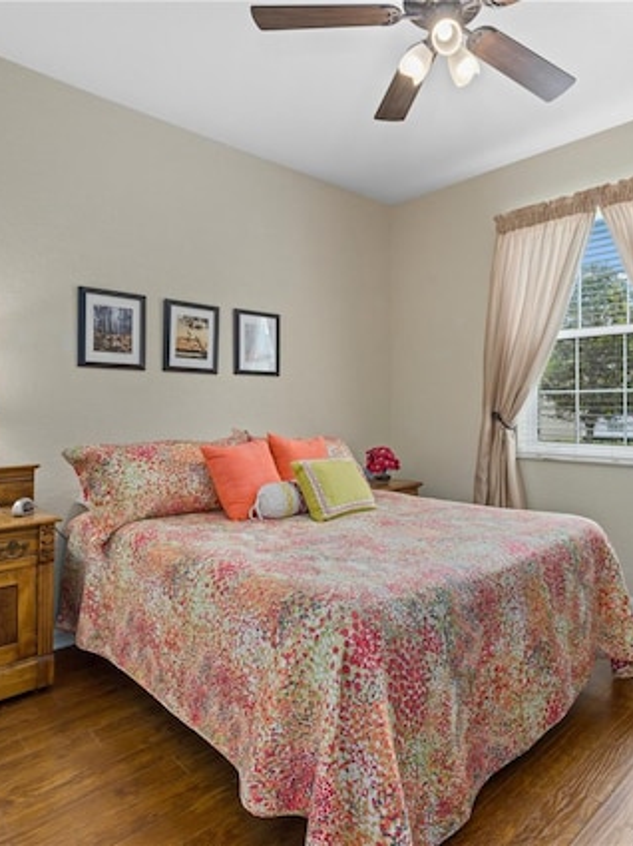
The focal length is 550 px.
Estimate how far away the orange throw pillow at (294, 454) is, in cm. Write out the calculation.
Edge pixels: (270, 454), (329, 454)
Actual size ≈ 31.2 cm
Size in the image = 329 − 270 = 59 px
Distance = focal length × actual size ÷ size in the image = 550 × 31.2 ÷ 59 = 290.8 cm
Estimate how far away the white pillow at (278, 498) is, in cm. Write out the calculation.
Edge pixels: (253, 507), (305, 507)
Actual size ≈ 24.4 cm
Size in the image = 305 − 253 = 52 px
Distance = focal length × actual size ÷ size in the image = 550 × 24.4 ÷ 52 = 258.1 cm
